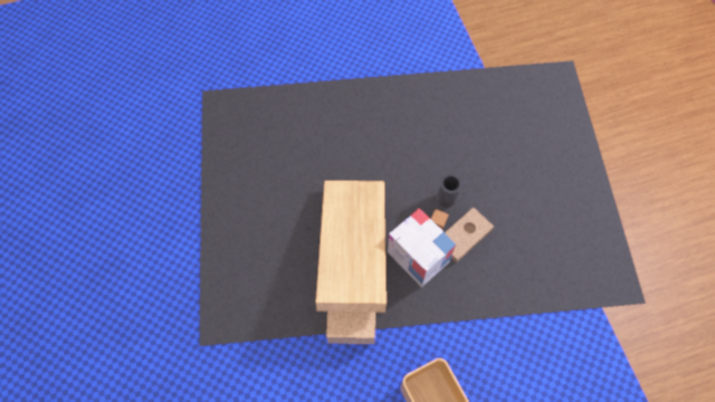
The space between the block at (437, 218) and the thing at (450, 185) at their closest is 2 centimetres.
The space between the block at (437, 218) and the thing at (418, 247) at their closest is 2 centimetres.
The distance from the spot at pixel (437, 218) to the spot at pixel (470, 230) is 6 centimetres.
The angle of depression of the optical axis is 65 deg.
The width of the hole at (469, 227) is 2 centimetres.
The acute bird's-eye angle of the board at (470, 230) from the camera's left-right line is 42 deg.
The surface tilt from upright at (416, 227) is 90 deg.
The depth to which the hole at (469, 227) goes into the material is 1 centimetre.
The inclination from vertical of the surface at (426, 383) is 90 deg.
